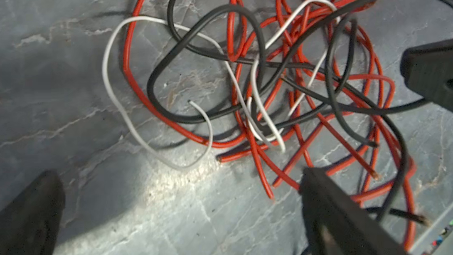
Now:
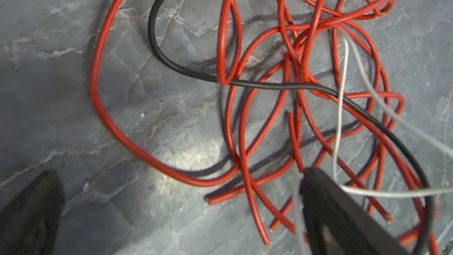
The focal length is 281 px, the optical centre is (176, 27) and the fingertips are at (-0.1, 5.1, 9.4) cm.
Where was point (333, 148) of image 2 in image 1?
[331, 124]
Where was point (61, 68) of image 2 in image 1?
[102, 44]
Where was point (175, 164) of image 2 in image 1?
[191, 127]
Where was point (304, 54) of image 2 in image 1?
[299, 39]
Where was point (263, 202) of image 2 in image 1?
[267, 164]
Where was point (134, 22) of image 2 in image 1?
[158, 10]
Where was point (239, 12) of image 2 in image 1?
[244, 4]
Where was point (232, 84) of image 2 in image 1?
[238, 62]
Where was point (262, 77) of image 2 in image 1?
[265, 59]
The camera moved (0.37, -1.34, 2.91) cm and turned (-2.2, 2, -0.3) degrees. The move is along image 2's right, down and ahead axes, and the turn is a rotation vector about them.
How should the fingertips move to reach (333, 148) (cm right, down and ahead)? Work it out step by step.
Same point in image 1: (331, 124)
Lens distortion: small
With the camera's turn undone = (331, 124) rotated by (2.2, -2, 0.3) degrees = (316, 111)
Disparity in y = 111 - 148 = -37 px
Pixels from centre = 111 - 27 = 84 px
Depth = (focal length * move down - pixels from centre * move ahead) / disparity = (281 * (-1.34) - 84 * 2.91) / (-37) = (-376.54 - 244.44) / (-37) = -620.98 / (-37) = 16.8 cm
Right of the camera ≈ 9.4 cm
Down from the camera ≈ 6.7 cm
From the fingertips = (right, down, depth) - fingertips = (9.4, 6.7, 16.8) - (-0.1, 5.1, 9.4) = (9.5, 1.6, 7.4) cm
Would closing now pinch that exact spot? no
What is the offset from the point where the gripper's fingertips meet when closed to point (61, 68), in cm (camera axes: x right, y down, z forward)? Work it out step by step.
Same point in image 1: (102, 44)
Lens distortion: small
With the camera's turn undone = (102, 44) rotated by (2.2, -2, 0.3) degrees = (91, 33)
Disparity in y = 33 - 68 = -35 px
Pixels from centre = 33 - 27 = 6 px
Depth = (focal length * move down - pixels from centre * move ahead) / disparity = (281 * (-1.34) - 6 * 2.91) / (-35) = (-376.54 - 17.46) / (-35) = -394 / (-35) = 11.3 cm
Right of the camera ≈ -4.6 cm
Down from the camera ≈ 1.5 cm
From the fingertips = (right, down, depth) - fingertips = (-4.6, 1.5, 11.3) - (-0.1, 5.1, 9.4) = (-4.5, -3.6, 1.9) cm
Would closing now pinch that exact spot? no
